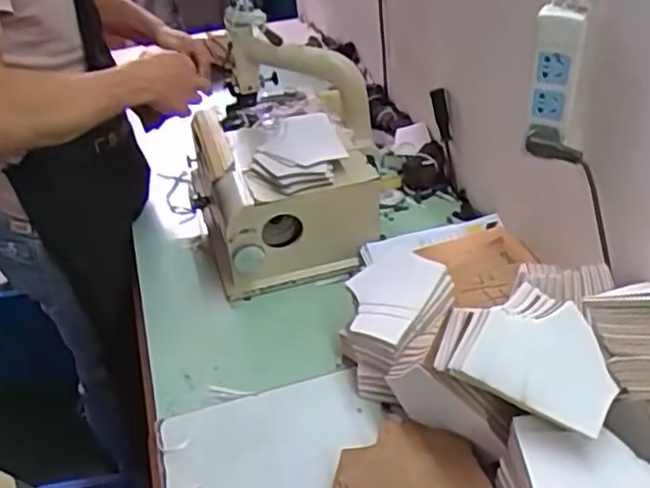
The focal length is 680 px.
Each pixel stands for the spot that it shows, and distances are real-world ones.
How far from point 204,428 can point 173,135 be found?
2.045 ft

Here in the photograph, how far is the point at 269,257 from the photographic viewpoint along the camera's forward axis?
950 millimetres

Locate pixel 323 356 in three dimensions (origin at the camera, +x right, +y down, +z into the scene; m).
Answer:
(-0.002, 0.142, 0.863)

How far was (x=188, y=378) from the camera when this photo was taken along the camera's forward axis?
33.74 inches

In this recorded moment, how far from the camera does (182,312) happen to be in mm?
967

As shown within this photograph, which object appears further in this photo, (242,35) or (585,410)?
(242,35)

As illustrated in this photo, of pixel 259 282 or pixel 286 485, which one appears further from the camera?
pixel 259 282

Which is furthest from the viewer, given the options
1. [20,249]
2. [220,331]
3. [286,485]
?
[20,249]

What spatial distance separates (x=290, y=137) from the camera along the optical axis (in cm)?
100.6

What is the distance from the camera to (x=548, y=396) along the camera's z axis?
59.2cm

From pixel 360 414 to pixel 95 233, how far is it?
53.0 centimetres

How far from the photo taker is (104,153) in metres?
1.035

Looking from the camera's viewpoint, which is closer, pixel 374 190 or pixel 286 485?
pixel 286 485

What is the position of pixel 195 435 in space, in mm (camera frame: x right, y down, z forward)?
(-146, 217, 775)

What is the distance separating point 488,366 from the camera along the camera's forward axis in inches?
23.87

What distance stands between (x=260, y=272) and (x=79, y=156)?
31.3 cm

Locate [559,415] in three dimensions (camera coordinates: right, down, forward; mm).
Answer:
(203, 149, 591)

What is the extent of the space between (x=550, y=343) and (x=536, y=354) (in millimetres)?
17

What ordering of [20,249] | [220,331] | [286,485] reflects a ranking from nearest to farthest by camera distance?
[286,485]
[220,331]
[20,249]

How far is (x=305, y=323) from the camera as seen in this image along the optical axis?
91.9 centimetres

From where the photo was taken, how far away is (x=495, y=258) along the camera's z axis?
35.89 inches

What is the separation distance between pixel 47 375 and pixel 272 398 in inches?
42.33

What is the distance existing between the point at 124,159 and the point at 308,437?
0.565 m
